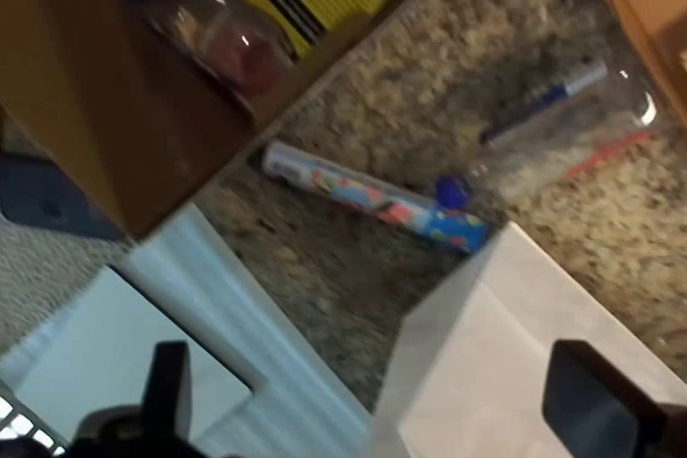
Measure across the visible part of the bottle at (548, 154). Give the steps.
Real size ≈ 6.9 cm
Edge pixels: (524, 111), (562, 178)
Size in pixels = √((562 − 524)² + (178 − 111)²) = 77 px
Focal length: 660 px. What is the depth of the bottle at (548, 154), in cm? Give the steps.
Depth = focal length × real size ÷ size in pixels = 660 × 6.9 ÷ 77 = 59.1 cm
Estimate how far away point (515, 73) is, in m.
0.55
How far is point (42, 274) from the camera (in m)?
0.75
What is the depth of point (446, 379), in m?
0.40
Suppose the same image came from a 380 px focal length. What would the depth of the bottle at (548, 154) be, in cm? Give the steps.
Depth = focal length × real size ÷ size in pixels = 380 × 6.9 ÷ 77 = 34.1 cm
